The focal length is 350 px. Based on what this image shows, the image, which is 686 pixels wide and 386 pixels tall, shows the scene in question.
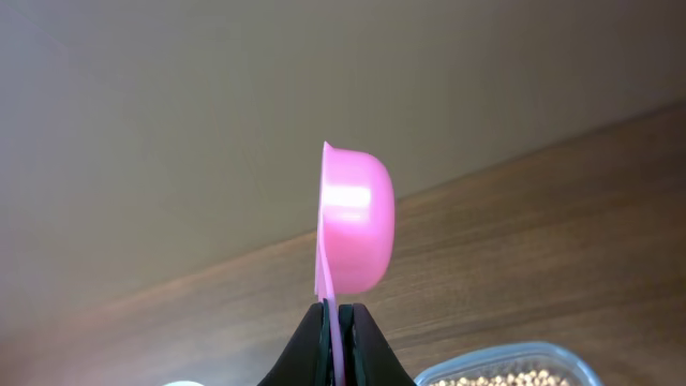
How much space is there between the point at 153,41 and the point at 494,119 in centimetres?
45.0

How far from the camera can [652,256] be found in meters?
0.380

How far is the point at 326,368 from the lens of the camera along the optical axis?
0.071 m

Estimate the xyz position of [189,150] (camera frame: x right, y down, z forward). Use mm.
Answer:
(-209, -58, 482)

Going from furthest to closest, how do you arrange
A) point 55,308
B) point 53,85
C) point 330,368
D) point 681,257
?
point 55,308, point 53,85, point 681,257, point 330,368

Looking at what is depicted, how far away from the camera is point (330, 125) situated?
0.478m

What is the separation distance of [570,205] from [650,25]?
24.0 centimetres

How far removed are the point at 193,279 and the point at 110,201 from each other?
204mm

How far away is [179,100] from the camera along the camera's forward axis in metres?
0.433

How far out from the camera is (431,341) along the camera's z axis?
0.409m

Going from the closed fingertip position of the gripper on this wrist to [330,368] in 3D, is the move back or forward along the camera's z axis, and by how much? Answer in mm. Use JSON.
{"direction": "back", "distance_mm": 23}

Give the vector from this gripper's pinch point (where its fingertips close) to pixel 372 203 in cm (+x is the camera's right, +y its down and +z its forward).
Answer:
(1.0, -3.2, 1.1)

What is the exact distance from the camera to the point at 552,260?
42.0cm

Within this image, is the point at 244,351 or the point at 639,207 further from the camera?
the point at 244,351

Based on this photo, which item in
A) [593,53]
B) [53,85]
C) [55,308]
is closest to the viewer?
[53,85]

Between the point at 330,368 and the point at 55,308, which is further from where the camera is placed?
the point at 55,308

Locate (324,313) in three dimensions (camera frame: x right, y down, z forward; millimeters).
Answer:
(-4, 29, 83)

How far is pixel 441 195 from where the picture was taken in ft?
1.823

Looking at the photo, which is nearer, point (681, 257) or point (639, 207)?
point (681, 257)

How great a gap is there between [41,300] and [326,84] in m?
0.699

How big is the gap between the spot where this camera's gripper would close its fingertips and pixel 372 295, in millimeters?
403

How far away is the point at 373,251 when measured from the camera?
105 mm

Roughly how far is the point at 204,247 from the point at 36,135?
0.931ft

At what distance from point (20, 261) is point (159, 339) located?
0.277m

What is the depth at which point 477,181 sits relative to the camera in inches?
21.49

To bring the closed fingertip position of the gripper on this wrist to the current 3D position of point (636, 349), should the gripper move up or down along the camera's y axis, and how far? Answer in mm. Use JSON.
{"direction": "down", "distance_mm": 116}

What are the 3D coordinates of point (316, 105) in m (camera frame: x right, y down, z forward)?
(-0.030, -0.114, 0.457)
